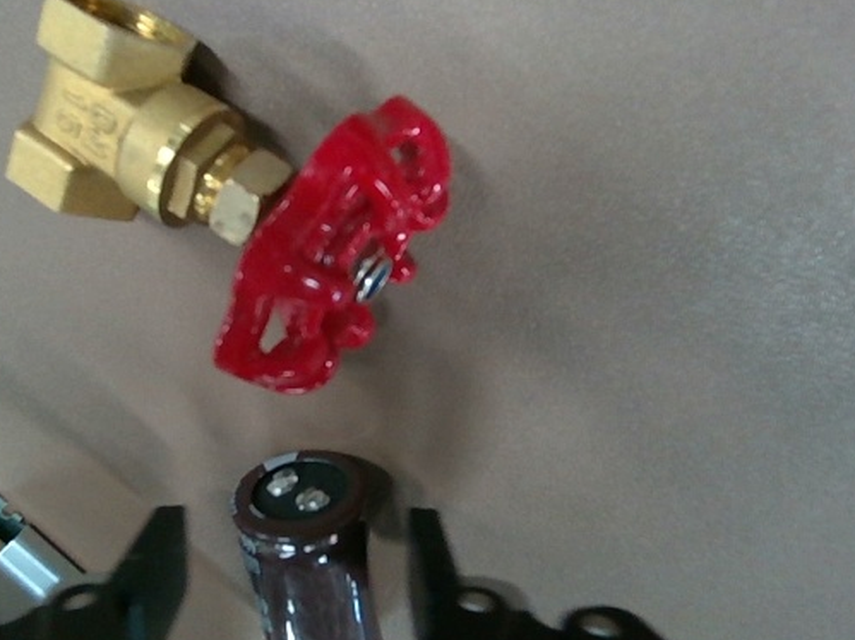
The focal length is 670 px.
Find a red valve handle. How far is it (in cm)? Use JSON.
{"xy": [333, 242], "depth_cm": 9.0}
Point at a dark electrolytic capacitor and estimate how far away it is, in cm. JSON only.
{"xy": [302, 503], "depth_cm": 14.2}
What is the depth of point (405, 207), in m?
0.092
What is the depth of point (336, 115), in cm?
12.4
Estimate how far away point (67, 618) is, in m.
0.110
